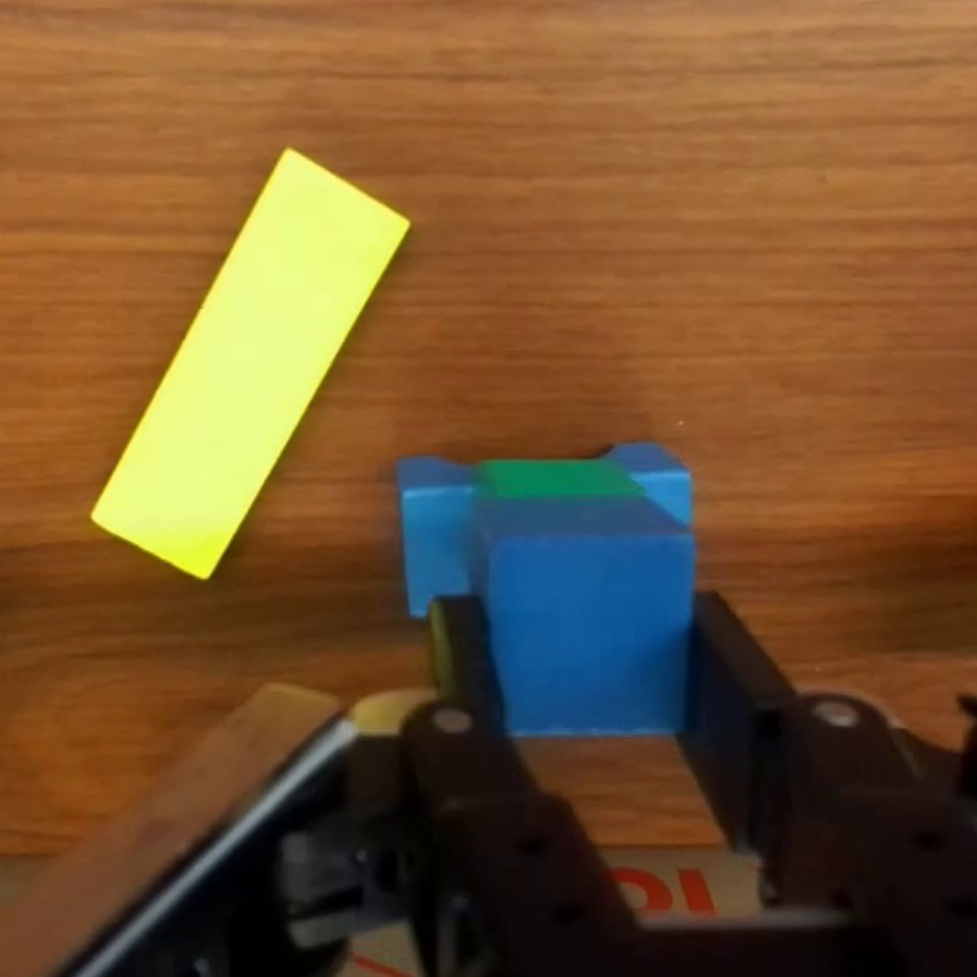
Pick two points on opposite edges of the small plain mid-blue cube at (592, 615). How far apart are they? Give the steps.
Actual size ≈ 3.0 cm
Edges: (487, 615), (691, 615)
Size in the image = 691 − 487 = 204 px
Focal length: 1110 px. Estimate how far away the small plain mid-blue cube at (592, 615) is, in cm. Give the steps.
Distance = focal length × actual size / size in the image = 1110 × 3.0 / 204 = 16.3 cm
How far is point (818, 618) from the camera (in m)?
0.27
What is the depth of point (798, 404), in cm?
25.3
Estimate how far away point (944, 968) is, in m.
0.08
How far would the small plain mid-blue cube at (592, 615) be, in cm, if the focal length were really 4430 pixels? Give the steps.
Distance = focal length × actual size / size in the image = 4430 × 3.0 / 204 = 65.1 cm
